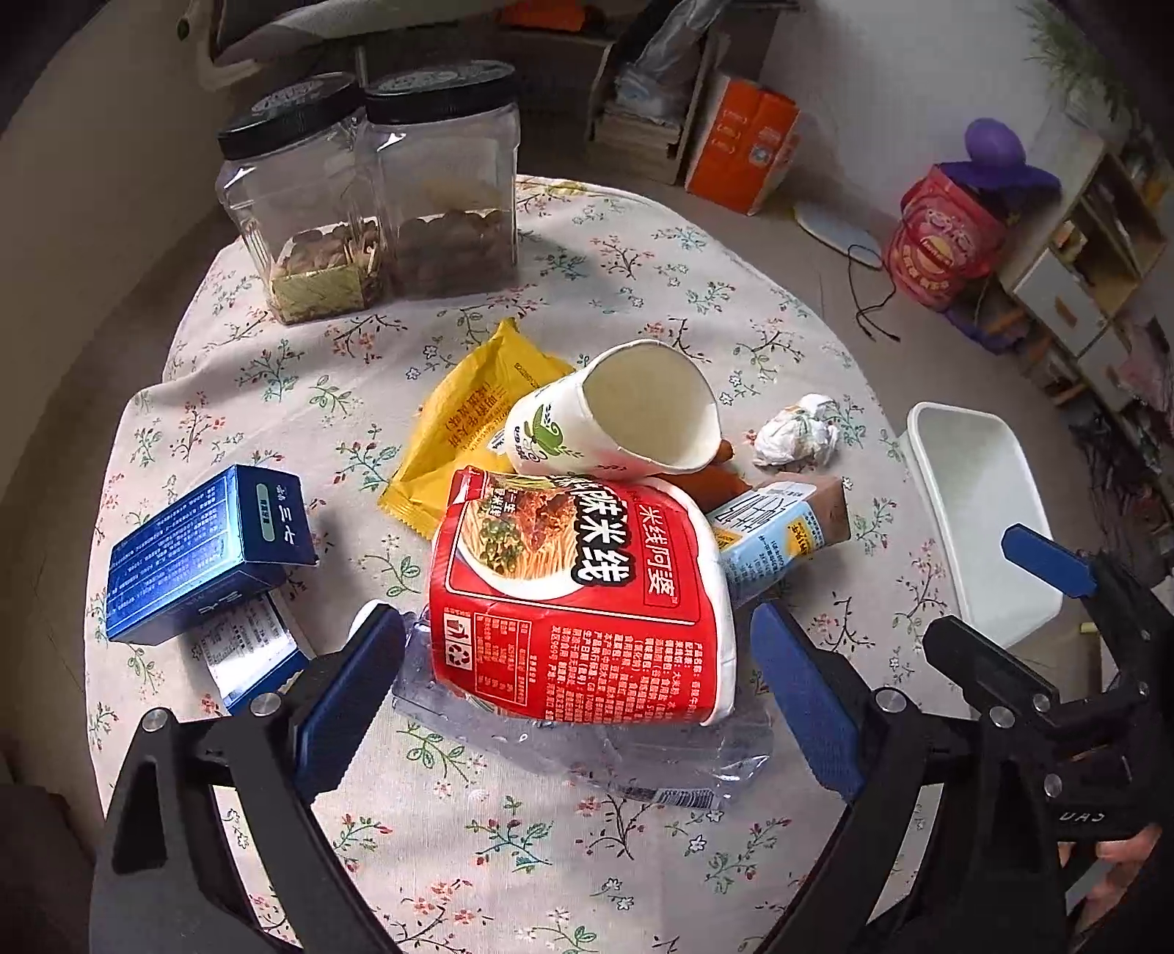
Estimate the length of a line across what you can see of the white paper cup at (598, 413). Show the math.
Physical size ~ 9.8 cm
Edge pixels: (504, 424), (716, 400)
Apparent size = sqrt((716 - 504)**2 + (424 - 400)**2) = 213 px
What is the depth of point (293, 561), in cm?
16.7
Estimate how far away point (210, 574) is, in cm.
14.3
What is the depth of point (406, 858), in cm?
14.7
